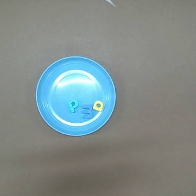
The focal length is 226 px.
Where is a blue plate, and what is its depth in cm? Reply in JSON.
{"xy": [59, 94], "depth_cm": 57.6}
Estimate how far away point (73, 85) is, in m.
0.577
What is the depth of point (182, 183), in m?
0.635
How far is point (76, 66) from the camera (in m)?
0.568
